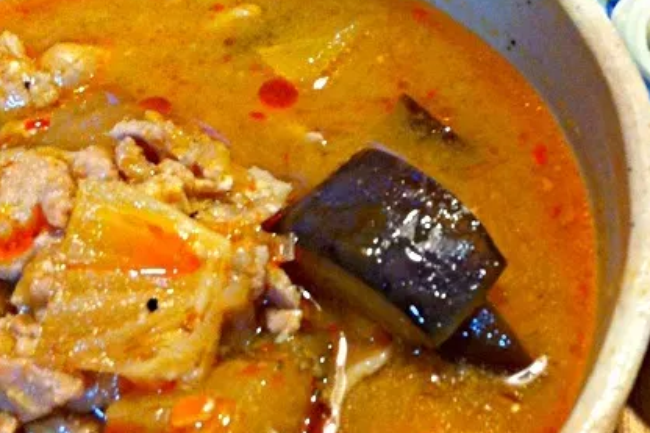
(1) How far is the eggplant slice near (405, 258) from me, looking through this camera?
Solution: 240 millimeters
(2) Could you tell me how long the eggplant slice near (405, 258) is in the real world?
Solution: 42 millimeters
